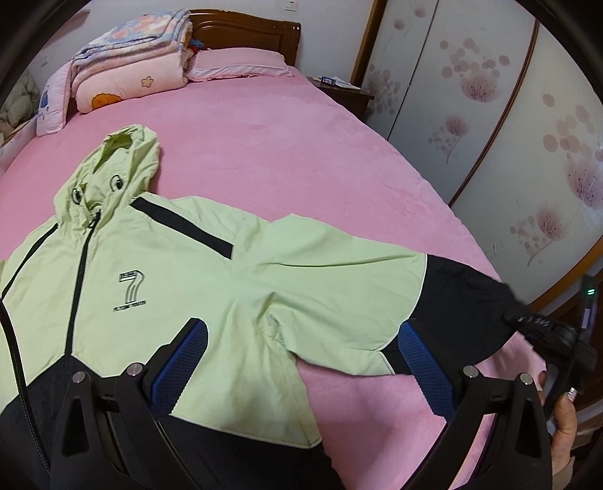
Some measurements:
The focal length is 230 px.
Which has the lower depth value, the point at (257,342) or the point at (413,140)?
The point at (257,342) is nearer the lens.
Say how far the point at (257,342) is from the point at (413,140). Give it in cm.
Estimated: 150.3 cm.
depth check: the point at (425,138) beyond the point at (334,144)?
Yes
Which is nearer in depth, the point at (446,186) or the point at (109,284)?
Going with the point at (109,284).
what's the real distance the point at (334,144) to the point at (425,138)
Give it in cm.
About 96.0 cm.
